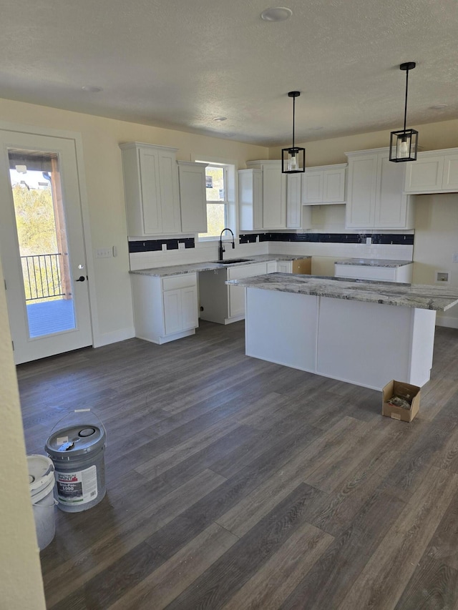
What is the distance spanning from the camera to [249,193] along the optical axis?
259 inches

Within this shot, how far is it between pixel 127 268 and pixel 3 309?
4.88m

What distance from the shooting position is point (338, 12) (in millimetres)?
2443

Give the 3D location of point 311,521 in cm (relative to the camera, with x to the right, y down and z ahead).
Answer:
(43, 112, 215)

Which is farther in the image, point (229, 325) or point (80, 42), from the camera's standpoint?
point (229, 325)

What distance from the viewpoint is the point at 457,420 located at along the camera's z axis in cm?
314

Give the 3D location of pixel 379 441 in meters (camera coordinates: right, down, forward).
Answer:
(1.04, 0.95, 2.87)

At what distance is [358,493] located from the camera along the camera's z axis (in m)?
2.35

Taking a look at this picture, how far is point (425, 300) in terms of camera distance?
317cm

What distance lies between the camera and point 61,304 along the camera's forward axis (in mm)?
4711

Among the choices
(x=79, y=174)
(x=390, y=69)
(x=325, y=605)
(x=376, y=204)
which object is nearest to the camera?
(x=325, y=605)

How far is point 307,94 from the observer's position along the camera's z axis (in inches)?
158

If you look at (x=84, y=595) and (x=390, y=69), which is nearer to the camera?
(x=84, y=595)

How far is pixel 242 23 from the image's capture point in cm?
254

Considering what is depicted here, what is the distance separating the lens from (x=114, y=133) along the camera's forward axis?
16.3 ft

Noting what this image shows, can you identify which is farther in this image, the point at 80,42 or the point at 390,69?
the point at 390,69

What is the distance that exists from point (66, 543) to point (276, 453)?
1339 mm

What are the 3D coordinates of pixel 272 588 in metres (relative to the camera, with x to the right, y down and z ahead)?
(0.18, 1.21, 1.77)

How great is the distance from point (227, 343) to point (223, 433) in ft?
7.16

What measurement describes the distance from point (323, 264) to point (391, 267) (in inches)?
59.6

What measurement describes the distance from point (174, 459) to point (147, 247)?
3.39 metres

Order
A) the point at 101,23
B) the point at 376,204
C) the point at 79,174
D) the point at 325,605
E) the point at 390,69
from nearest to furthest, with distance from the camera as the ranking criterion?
1. the point at 325,605
2. the point at 101,23
3. the point at 390,69
4. the point at 79,174
5. the point at 376,204

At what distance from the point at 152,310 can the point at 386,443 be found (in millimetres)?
3243
